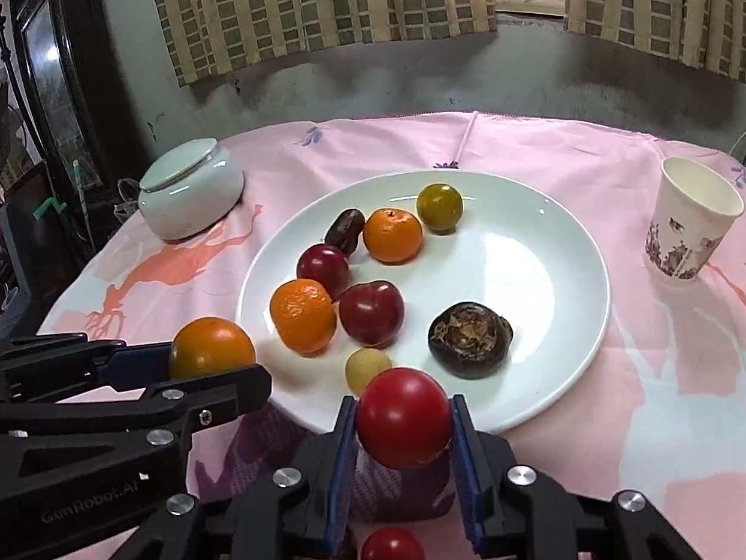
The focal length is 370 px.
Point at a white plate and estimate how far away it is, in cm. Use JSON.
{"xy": [518, 253], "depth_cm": 27.5}
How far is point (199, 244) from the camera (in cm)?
35.7
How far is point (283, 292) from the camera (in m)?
0.220
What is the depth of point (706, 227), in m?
0.182
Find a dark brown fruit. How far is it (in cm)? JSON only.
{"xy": [468, 337], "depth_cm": 20.1}
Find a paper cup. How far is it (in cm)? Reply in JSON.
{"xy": [698, 204], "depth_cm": 17.5}
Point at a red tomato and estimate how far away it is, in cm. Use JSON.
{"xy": [402, 408], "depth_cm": 10.4}
